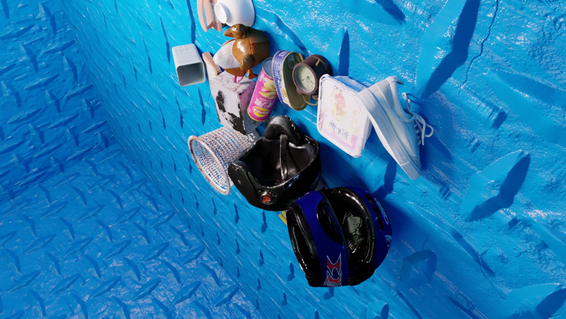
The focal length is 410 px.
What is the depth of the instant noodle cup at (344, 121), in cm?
89.6
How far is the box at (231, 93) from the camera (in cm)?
129.2
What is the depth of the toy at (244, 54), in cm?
107.5
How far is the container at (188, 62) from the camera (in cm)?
135.2
